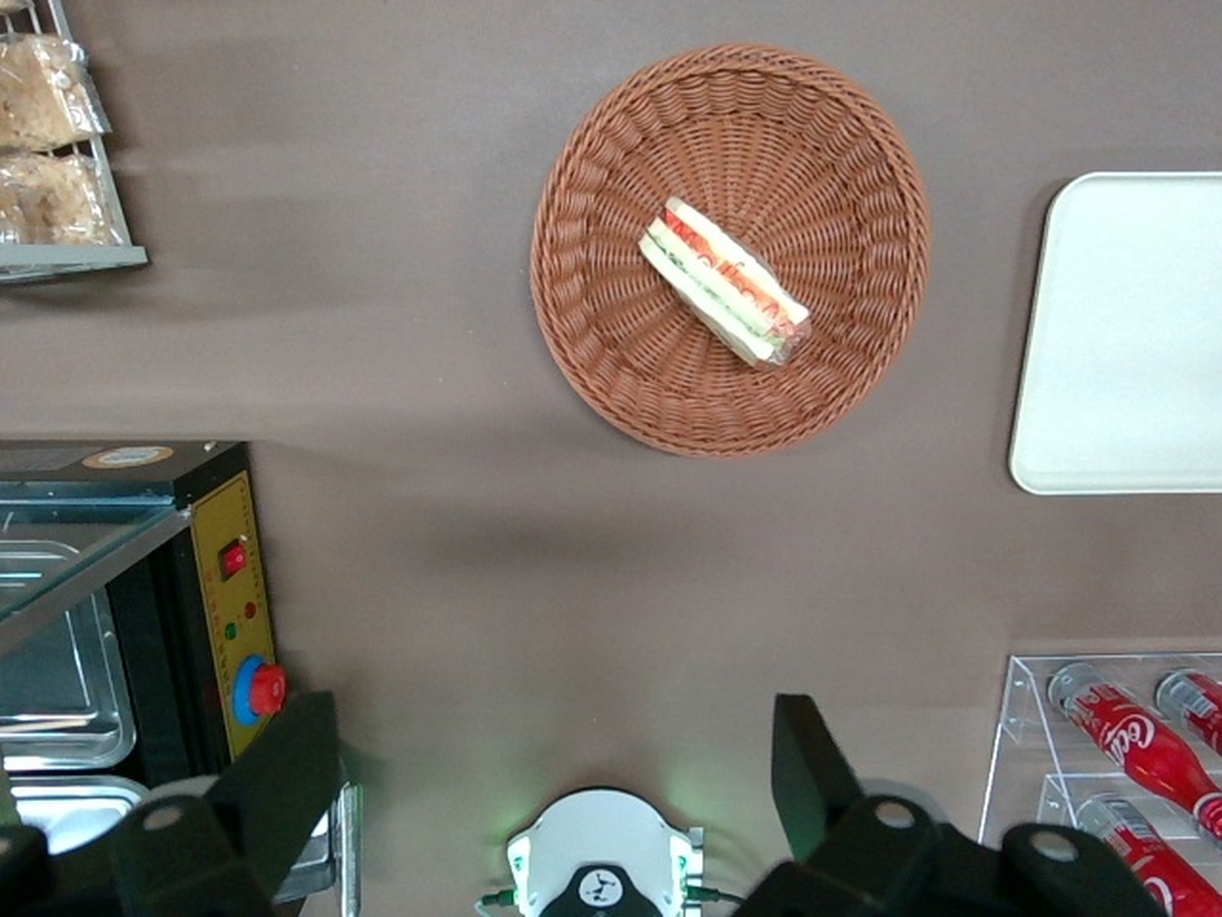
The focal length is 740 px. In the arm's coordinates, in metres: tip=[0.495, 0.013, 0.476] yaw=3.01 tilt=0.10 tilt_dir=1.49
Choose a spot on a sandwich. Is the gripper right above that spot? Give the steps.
Sandwich: pixel (726, 281)
Where the gripper would land: (594, 392)
Error right in the picture ≈ 0.094 m
Error up in the picture ≈ 0.083 m
Picture right, in the arm's axes = (cos(yaw), sin(yaw)) = (cos(3.01), sin(3.01)) = (-0.991, 0.131)
Picture up, in the arm's axes = (-sin(yaw), cos(yaw)) = (-0.131, -0.991)
Move = error right * picture right + error up * picture up = 0.094 * (-0.991, 0.131) + 0.083 * (-0.131, -0.991) = (-0.104, -0.070) m
Goal = tip + move = (0.495, 0.013) + (-0.104, -0.070) = (0.391, -0.057) m
Length of the move = sqrt((-0.104)^2 + (-0.070)^2) = 0.125 m
Lined up (within 0.02 m)? 0.125 >= 0.02, so no
